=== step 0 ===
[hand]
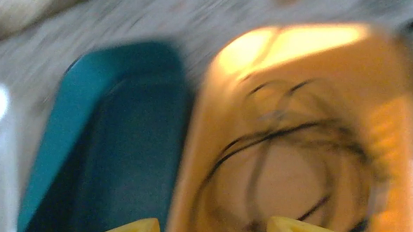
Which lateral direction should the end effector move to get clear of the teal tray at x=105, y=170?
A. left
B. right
B. right
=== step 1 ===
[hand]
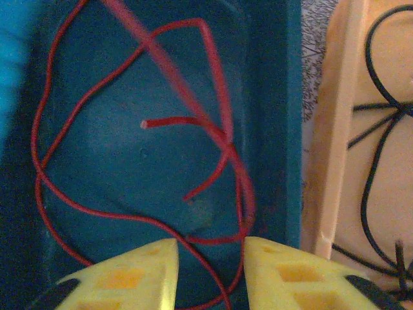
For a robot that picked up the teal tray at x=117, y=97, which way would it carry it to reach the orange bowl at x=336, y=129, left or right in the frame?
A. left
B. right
B. right
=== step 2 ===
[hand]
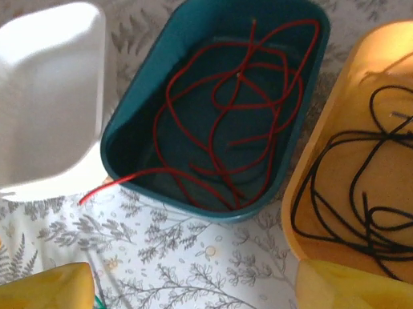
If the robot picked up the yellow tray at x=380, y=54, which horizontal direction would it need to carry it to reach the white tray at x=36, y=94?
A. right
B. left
B. left
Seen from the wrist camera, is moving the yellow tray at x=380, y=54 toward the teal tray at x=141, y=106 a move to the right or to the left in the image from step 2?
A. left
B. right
A. left
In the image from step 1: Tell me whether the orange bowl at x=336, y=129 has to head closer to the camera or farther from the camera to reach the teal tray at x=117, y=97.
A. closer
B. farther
B. farther
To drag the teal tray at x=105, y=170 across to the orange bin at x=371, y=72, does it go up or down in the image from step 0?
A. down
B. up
B. up
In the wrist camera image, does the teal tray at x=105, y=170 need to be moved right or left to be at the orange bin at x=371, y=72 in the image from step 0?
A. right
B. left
A. right
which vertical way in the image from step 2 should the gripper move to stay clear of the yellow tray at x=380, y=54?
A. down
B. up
A. down
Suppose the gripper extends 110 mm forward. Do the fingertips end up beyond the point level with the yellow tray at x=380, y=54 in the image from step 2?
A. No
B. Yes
A. No
